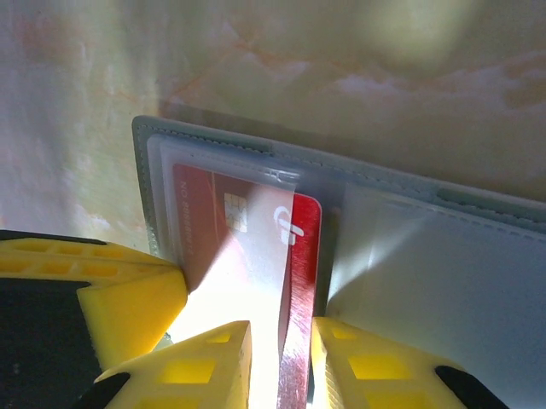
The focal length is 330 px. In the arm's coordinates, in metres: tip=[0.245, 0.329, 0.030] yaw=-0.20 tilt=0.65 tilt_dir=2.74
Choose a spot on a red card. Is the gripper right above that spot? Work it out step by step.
Red card: at (222, 221)
Where the gripper would land: (295, 322)
Gap right in the image ≈ -0.026 m
Gap up in the image ≈ 0.027 m
Image right, in the arm's axes = (cos(yaw), sin(yaw)) = (cos(-0.20), sin(-0.20)) = (0.980, -0.199)
Image up, in the arm's axes = (-sin(yaw), cos(yaw)) = (0.199, 0.980)
Move = gap right × image right + gap up × image up = -0.026 × (0.980, -0.199) + 0.027 × (0.199, 0.980) = (-0.020, 0.032) m
Target = tip + move = (0.245, 0.329) + (-0.020, 0.032) = (0.225, 0.361) m
Length of the move = √((-0.020)² + 0.032²) = 0.038 m
Lined up (within 0.02 m)? 0.038 ≥ 0.02, so no
